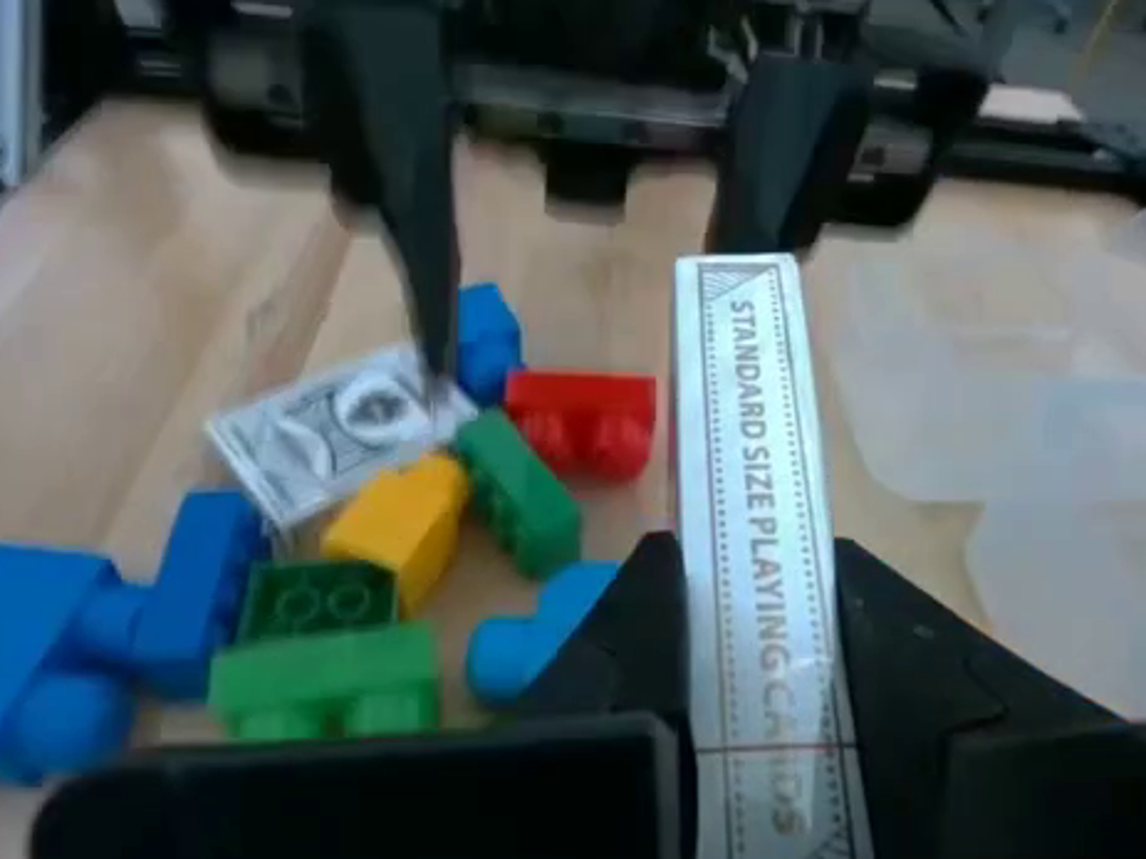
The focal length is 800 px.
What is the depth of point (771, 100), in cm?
17.0
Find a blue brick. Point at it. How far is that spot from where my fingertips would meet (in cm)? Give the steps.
Where the fingertips would meet: pixel (758, 570), depth ≈ 10.9 cm
Blue brick: pixel (216, 545), depth ≈ 26.2 cm
Forward = object depth - fingertip depth = 26.2 - 10.9 = 15.3 cm
Right of the fingertips ≈ -16.4 cm
Down from the fingertips ≈ 1.8 cm
Straight-line distance = √(forward² + right² + down²) = √(15.3² + (-16.4)² + 1.8²) = 22.5 cm
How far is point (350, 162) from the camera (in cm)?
16.9
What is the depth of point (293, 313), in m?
0.393
